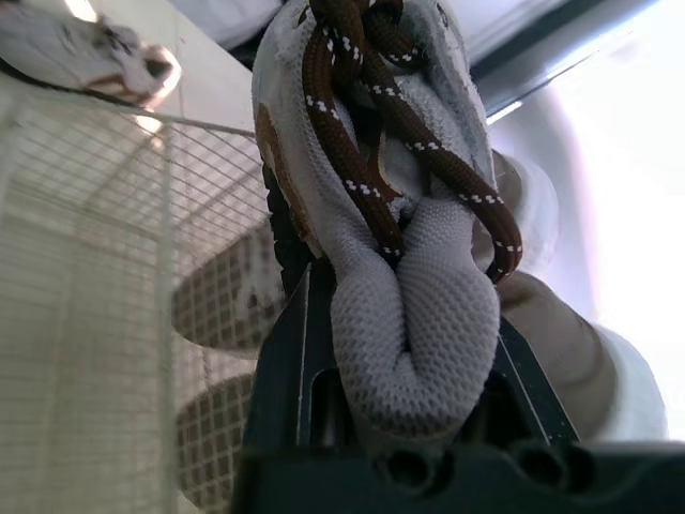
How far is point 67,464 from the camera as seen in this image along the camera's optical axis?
252 millimetres

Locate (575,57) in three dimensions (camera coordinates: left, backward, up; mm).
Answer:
(-559, -992, 473)

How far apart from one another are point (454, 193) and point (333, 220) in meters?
0.022

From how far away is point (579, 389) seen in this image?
0.146 metres

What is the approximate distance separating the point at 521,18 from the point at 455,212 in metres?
1.159

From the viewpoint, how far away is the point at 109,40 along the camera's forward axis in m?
0.376

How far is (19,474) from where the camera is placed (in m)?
0.233

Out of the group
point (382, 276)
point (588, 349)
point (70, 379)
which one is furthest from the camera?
point (70, 379)

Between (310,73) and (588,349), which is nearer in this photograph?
(310,73)

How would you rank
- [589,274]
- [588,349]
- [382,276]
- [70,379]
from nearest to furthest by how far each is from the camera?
[382,276]
[588,349]
[70,379]
[589,274]

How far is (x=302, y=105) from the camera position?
75 mm

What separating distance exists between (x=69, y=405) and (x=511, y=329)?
29.7 centimetres

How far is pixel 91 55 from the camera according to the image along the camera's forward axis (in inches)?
14.34

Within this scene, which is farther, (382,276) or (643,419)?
(643,419)

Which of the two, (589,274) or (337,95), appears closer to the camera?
(337,95)

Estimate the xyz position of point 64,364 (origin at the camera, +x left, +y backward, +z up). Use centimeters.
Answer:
(18.6, -27.7, -7.4)

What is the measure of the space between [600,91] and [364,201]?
1124mm

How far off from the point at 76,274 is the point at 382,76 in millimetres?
317

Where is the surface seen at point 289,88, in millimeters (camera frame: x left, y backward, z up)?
(10, -78, 31)

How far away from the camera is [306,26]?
7.7 centimetres

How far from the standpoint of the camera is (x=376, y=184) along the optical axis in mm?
76

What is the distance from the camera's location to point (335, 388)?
6.2 centimetres

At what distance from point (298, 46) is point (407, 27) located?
0.023 metres
